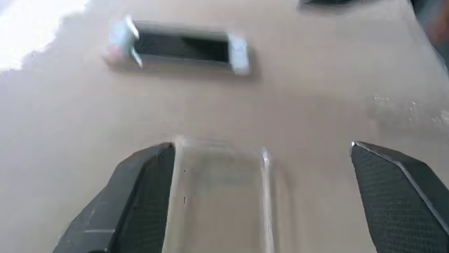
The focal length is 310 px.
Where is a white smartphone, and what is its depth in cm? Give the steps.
Location: (142, 42)
Endpoints: (110, 39), (247, 53)
Size in pixels = sqrt((247 - 110)**2 + (53 - 39)**2) = 138 px
True size ~ 12.5 cm
Depth = focal length * true size / size in pixels = 310 * 12.5 / 138 = 28.1 cm
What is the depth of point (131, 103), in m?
0.228
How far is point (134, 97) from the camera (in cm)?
23.3
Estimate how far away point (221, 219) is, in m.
0.177
